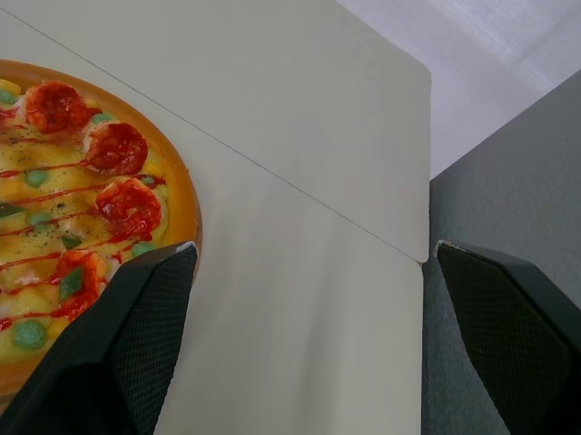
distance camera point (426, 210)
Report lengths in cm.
About 39.1 centimeters

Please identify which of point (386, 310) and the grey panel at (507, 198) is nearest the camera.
Point (386, 310)

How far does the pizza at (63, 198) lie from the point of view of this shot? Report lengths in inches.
About 7.1 inches

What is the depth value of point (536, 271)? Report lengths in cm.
About 7.3 centimeters

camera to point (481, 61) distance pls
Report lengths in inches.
About 25.6 inches

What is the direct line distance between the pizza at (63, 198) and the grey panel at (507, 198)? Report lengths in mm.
About 363 millimeters

